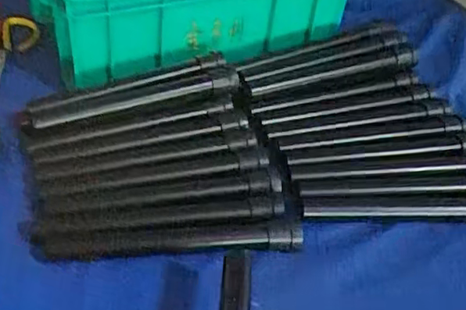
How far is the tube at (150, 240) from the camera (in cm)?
57.2
